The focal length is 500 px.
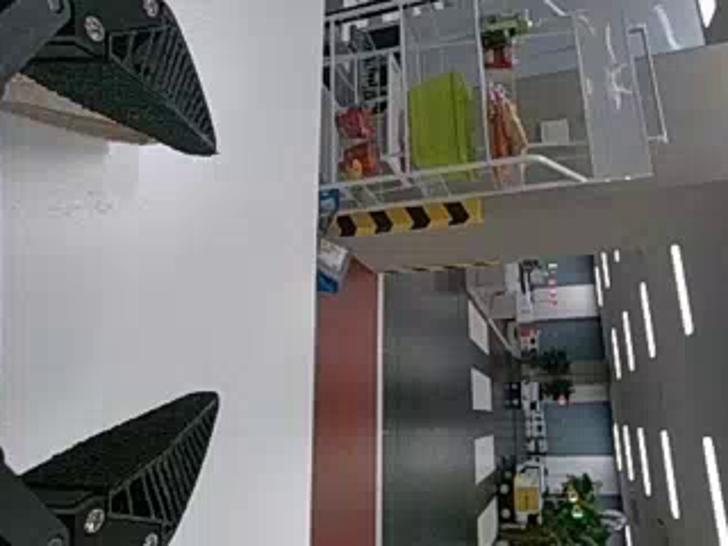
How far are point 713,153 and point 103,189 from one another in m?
2.317

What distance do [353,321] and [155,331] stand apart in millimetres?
2661

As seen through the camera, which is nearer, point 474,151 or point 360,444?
point 474,151

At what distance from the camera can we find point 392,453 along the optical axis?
3.415 metres

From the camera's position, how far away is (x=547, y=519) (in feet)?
25.155

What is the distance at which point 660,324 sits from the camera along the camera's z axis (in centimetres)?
676.3

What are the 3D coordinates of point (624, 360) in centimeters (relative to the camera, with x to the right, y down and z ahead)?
(497.3, 167.6, 898.6)

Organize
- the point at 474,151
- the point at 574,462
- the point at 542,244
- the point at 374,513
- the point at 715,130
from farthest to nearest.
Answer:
the point at 574,462 → the point at 374,513 → the point at 542,244 → the point at 715,130 → the point at 474,151

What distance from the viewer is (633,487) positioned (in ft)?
29.358

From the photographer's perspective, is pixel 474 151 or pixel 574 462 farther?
pixel 574 462

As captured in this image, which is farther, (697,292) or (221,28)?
(697,292)

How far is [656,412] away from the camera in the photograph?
746.2cm

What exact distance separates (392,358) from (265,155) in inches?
126.49

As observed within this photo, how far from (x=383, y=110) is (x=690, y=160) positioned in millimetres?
1360

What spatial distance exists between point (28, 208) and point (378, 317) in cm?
320.2

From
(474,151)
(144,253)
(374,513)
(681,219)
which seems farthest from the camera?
(374,513)

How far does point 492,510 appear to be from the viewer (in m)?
6.885

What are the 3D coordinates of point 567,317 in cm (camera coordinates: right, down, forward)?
(434.3, 94.7, 1016.6)

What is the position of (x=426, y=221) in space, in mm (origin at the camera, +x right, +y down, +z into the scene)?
(306, -247, 2368)

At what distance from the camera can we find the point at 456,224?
234.1cm

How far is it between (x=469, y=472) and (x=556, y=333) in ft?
17.700

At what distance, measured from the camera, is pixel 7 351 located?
257 mm

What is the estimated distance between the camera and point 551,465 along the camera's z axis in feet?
31.814
